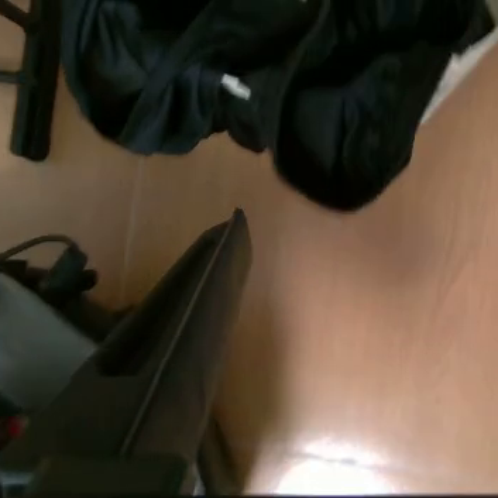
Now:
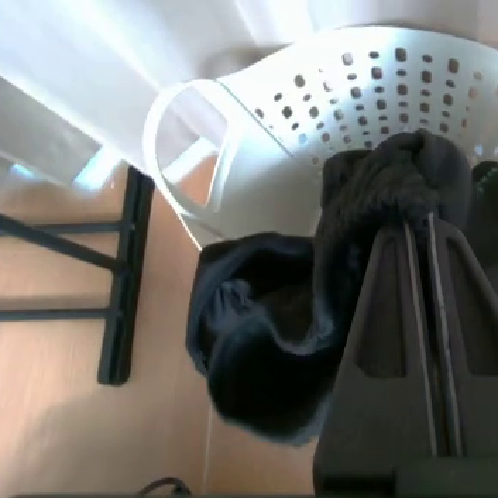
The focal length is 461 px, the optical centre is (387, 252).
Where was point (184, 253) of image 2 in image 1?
hidden
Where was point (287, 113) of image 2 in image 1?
out of view
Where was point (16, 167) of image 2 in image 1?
out of view
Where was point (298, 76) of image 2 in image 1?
out of view
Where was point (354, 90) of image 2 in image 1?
out of view
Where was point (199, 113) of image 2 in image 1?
out of view
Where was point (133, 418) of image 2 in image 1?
[52, 196]
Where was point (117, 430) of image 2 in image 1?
[35, 207]
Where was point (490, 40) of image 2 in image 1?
out of view
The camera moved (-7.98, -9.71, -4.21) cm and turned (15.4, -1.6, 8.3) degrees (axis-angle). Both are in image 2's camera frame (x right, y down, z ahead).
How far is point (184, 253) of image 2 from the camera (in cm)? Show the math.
Match in image 1: hidden, so can't triangulate
Estimated depth ≈ 85.4 cm
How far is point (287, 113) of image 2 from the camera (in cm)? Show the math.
Match in image 1: out of view, so can't triangulate
Estimated depth ≈ 62.8 cm
